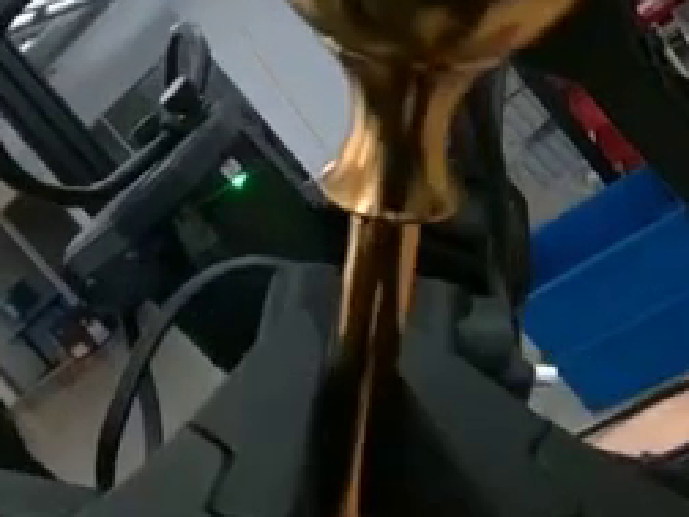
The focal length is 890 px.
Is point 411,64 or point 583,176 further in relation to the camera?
point 583,176

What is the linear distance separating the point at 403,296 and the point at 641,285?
2.376 metres

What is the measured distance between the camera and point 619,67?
21.23 inches

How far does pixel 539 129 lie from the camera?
9.841 ft

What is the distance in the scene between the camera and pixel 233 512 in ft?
0.201

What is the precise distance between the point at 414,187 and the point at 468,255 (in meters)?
0.226

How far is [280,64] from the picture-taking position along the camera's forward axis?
5.286 metres

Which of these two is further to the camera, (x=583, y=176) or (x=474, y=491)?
(x=583, y=176)

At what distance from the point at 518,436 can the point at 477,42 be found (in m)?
0.033

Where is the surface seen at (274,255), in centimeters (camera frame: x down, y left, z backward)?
(-0.1, 2.3, -28.5)

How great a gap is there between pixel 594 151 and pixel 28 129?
2455mm

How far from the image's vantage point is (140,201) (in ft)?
0.885

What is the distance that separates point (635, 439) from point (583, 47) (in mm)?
411

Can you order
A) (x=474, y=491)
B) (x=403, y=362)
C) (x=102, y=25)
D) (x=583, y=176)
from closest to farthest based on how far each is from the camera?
1. (x=474, y=491)
2. (x=403, y=362)
3. (x=583, y=176)
4. (x=102, y=25)

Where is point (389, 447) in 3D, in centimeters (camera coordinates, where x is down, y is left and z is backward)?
(1.9, -0.4, -9.2)

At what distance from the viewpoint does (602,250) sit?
2395 millimetres

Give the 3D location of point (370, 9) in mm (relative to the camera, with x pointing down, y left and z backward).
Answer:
(-21, -2, -75)

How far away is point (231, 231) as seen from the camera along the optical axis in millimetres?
280

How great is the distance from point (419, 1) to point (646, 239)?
7.743 ft

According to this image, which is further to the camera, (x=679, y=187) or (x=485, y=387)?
(x=679, y=187)

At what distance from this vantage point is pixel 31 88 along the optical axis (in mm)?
648

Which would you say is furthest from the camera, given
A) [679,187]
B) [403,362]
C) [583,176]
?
[583,176]

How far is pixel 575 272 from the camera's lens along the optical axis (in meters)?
2.384
